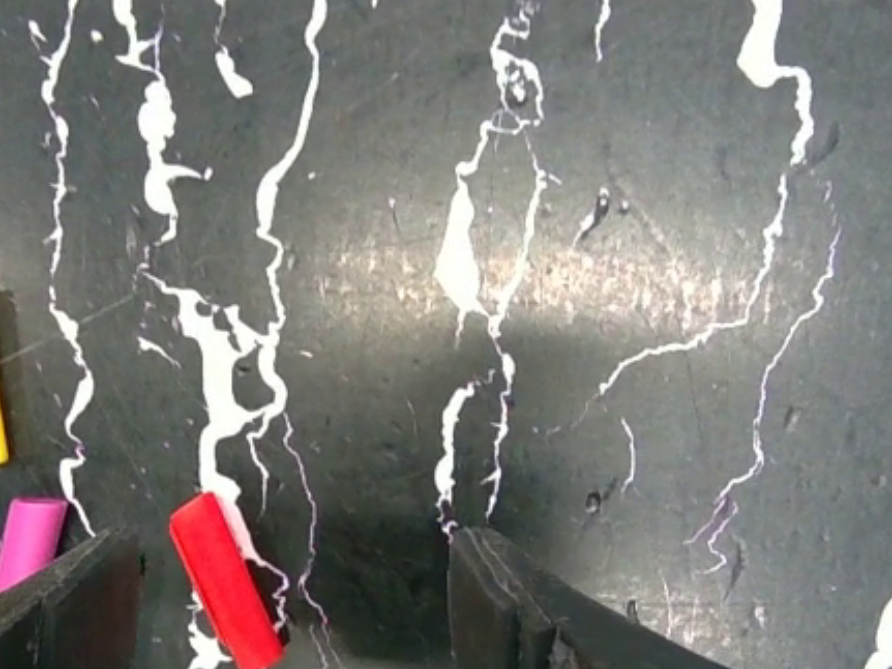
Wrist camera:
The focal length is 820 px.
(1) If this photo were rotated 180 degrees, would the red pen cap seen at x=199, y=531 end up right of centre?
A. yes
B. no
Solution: A
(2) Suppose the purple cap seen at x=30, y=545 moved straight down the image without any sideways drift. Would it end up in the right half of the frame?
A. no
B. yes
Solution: A
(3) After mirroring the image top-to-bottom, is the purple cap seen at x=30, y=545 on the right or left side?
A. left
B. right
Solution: A
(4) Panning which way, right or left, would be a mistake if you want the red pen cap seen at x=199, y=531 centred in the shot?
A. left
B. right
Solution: B
